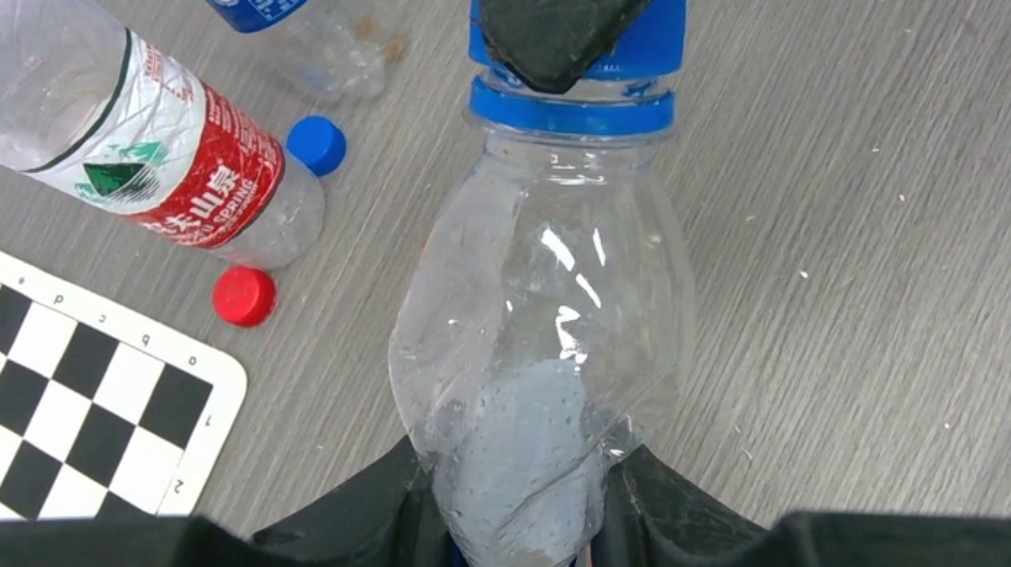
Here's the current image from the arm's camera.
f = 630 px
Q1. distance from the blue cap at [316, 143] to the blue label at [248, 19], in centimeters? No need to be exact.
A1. Around 7 centimeters, point to point.

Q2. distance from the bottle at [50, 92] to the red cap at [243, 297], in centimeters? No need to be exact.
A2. Around 14 centimeters, point to point.

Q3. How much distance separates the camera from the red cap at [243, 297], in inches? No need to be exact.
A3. That's 13 inches.

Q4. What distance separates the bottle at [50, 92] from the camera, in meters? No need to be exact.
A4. Somewhere near 0.19 meters.

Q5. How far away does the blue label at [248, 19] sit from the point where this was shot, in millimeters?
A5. The depth is 274 millimeters.

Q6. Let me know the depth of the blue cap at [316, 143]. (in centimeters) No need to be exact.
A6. 33 centimeters from the camera.

